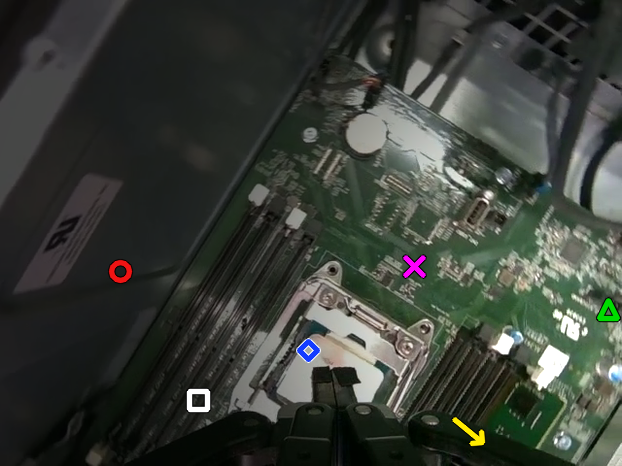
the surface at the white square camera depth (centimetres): 19.7
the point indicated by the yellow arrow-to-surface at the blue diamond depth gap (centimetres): 9.5
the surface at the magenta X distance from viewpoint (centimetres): 19.7
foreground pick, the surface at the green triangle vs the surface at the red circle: surface at the red circle
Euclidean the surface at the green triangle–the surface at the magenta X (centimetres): 10.4
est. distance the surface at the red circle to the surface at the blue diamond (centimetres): 9.9
